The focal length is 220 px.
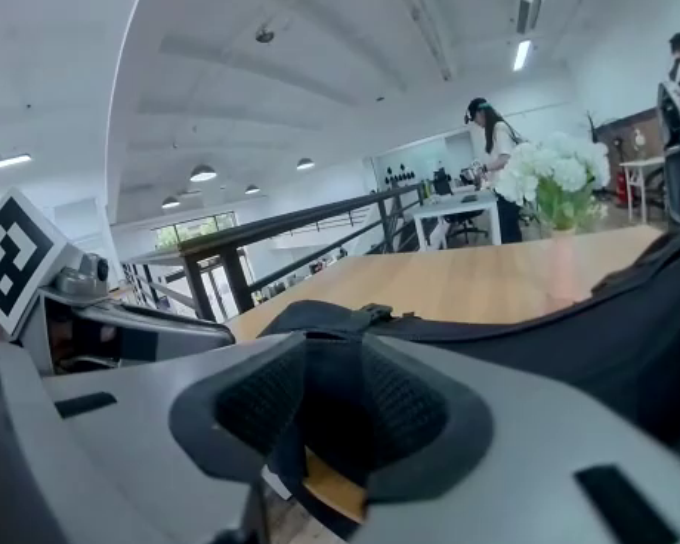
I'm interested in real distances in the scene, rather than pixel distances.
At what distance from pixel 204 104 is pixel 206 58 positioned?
1110 mm

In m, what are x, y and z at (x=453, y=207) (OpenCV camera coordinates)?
(1.031, -0.550, 1.843)

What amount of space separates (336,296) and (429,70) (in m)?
5.64

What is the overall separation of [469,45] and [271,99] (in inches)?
162.76

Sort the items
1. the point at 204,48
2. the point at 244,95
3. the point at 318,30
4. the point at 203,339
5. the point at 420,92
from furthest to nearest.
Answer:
1. the point at 420,92
2. the point at 244,95
3. the point at 318,30
4. the point at 204,48
5. the point at 203,339

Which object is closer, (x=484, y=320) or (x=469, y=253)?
(x=484, y=320)

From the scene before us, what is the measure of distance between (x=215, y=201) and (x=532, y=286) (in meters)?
6.78

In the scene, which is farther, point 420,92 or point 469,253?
point 420,92

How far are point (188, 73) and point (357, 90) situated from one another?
3.56 m

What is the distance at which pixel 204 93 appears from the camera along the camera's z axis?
266.7cm

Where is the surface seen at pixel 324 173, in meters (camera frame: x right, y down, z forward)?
(-0.414, -2.658, 5.636)

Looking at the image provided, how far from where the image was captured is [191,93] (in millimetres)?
2538

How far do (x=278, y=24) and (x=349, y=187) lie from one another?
4.24 metres

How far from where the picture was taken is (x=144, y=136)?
288.6 centimetres

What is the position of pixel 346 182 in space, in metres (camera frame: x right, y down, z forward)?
(0.192, -2.360, 5.580)

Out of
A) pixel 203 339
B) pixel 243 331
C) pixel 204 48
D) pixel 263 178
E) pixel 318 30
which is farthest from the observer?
pixel 263 178

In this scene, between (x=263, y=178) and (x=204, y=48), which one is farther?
(x=263, y=178)

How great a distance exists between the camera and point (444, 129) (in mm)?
4506

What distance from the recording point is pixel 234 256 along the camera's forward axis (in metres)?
0.76

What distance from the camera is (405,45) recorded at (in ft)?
8.61

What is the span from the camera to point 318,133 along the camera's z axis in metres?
5.38

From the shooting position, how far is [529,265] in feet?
1.56

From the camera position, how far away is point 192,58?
6.084 feet
